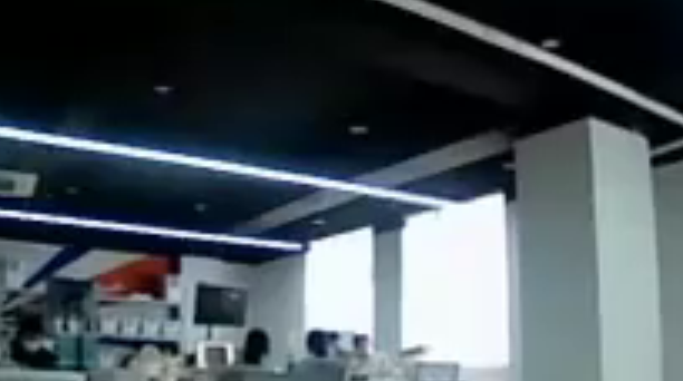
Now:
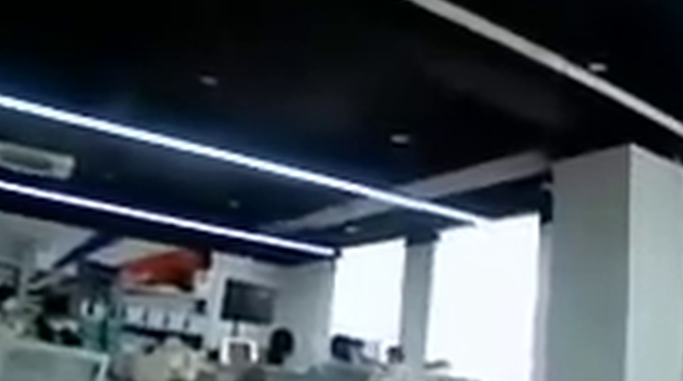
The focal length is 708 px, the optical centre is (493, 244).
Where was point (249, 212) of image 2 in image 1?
[215, 214]
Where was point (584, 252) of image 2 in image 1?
[551, 228]
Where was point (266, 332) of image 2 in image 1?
[240, 333]
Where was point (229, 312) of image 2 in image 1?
[202, 316]
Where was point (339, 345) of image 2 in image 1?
[315, 340]
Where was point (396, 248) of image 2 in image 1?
[364, 238]
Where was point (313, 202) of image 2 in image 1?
[277, 198]
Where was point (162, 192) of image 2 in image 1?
[127, 201]
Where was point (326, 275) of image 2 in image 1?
[296, 270]
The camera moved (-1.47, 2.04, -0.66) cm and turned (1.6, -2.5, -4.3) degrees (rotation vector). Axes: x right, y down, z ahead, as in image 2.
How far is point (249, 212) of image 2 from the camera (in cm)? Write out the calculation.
Match in image 1: (215, 214)
Lens distortion: too large to triangulate
Depth by eye ~ 662.5 cm
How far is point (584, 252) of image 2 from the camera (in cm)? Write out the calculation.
Match in image 1: (551, 228)
Lens distortion: small
Corrected for the turn = (551, 228) rotated by (-1.6, 2.5, 4.3) degrees = (582, 253)
Disparity in x = 582 - 584 = -2 px, too small to triangulate
Depth by eye ~ 505.6 cm
